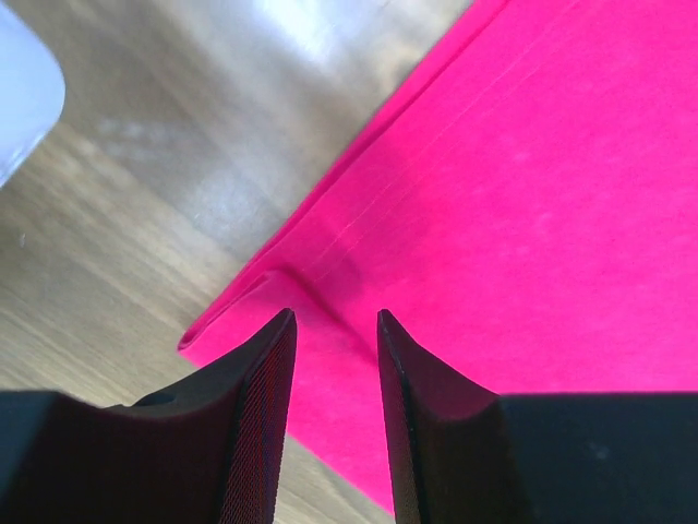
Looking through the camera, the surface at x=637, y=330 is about 17.9 cm away.
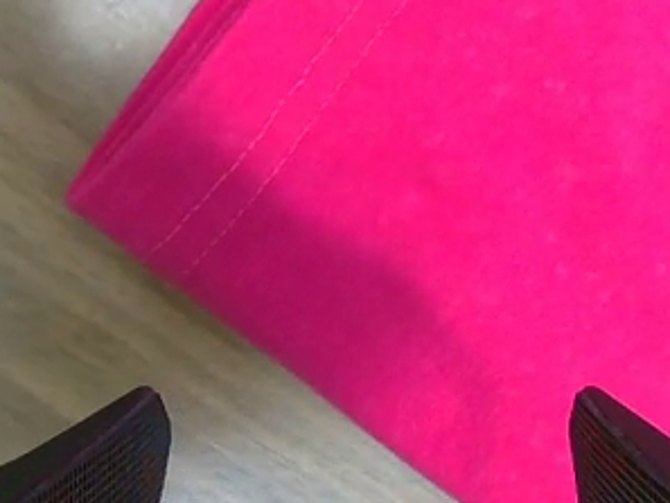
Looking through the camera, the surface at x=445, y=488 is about 18.5 cm away.
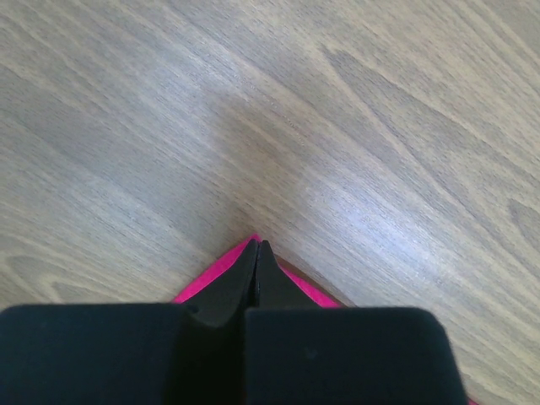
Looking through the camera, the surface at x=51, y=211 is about 15.4 cm away.
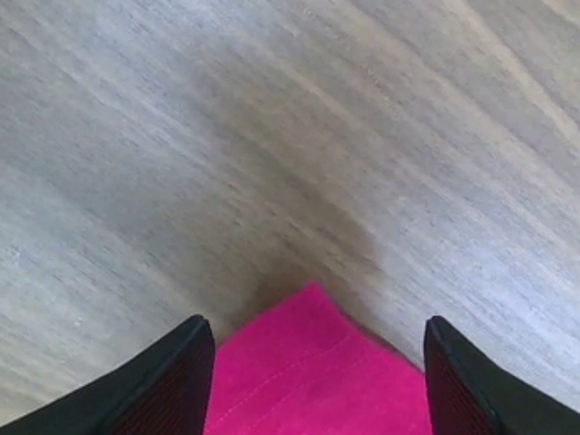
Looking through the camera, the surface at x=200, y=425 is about 13.4 cm away.
